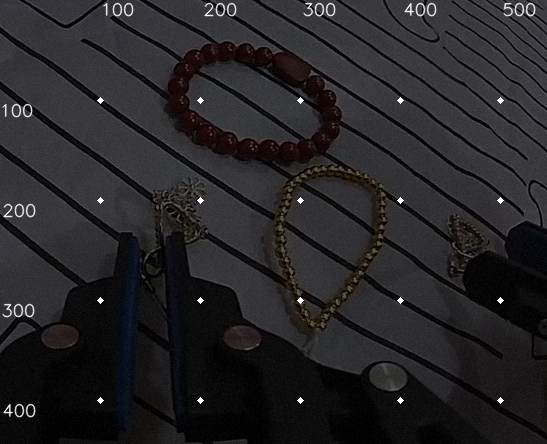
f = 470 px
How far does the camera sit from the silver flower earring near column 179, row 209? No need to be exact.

146 mm

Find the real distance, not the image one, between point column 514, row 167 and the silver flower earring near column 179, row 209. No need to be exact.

170 mm

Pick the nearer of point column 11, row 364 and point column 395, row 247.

point column 11, row 364

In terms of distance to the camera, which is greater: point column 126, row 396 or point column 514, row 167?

point column 514, row 167

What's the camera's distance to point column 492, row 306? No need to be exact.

153 mm

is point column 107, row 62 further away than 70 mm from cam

yep

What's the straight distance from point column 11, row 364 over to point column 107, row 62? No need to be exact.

124 mm

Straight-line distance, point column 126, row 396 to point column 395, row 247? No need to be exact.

121 mm

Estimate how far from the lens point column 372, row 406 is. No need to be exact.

72 mm

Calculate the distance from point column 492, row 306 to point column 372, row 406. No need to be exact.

101 mm

